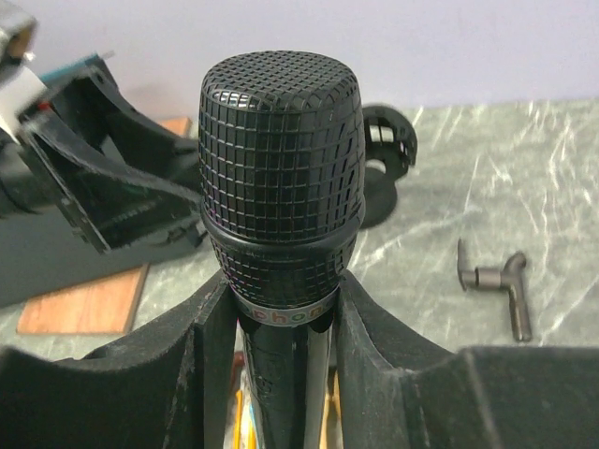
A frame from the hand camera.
1. Do you think point <286, 357> or point <499, 282> is closer to the camera?
a: point <286, 357>
b: point <499, 282>
a
2. What's the spatial distance between point <491, 129> and point <1, 249>?
a: 418 mm
b: 768 mm
b
3. Looking at this photo, what's the depth of point <491, 129>?
a: 178 mm
b: 607 mm
c: 1118 mm
d: 329 mm
b
